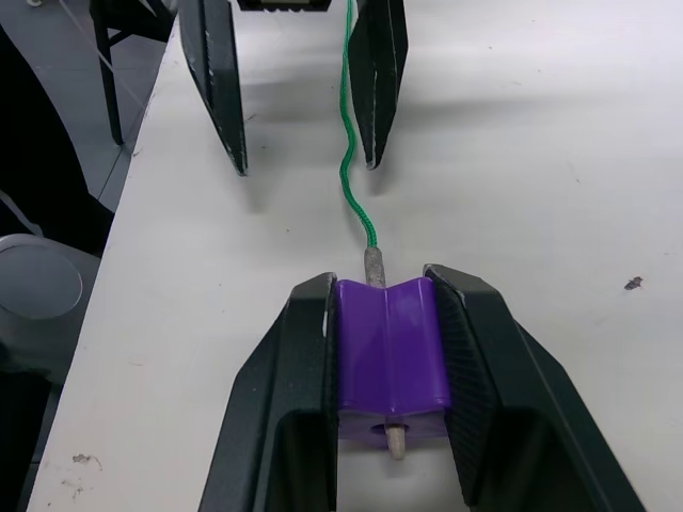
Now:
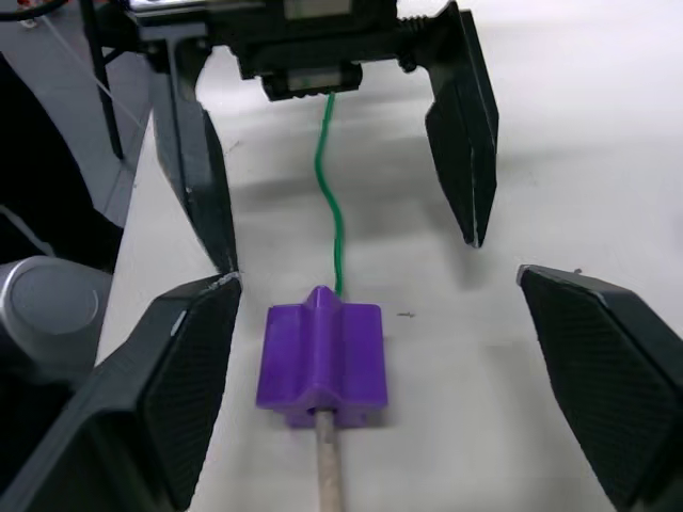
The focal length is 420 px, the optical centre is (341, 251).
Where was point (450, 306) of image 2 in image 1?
hidden
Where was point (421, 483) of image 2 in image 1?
out of view
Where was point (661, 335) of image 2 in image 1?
on the gripper
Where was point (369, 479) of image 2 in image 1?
out of view
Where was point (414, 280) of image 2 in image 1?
hidden
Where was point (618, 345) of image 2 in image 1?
on the gripper
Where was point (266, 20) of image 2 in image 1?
out of view
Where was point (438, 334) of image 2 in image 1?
hidden
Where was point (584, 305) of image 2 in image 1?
on the gripper
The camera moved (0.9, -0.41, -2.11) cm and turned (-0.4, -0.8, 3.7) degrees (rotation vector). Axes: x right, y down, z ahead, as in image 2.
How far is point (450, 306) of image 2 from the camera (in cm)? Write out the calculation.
Match in image 1: hidden, so can't triangulate
Depth ≈ 14.1 cm
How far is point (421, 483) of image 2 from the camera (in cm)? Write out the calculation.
Match in image 1: out of view, so can't triangulate
Depth ≈ 10.8 cm
